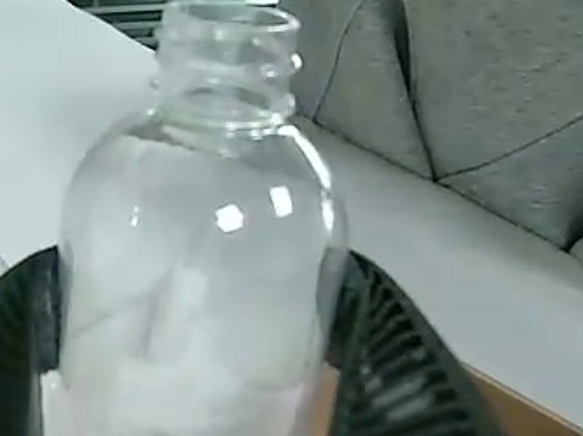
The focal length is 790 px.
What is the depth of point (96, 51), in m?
0.601
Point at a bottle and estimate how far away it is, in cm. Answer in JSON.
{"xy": [203, 313], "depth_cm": 11.6}
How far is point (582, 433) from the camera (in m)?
0.268
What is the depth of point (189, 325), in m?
0.116
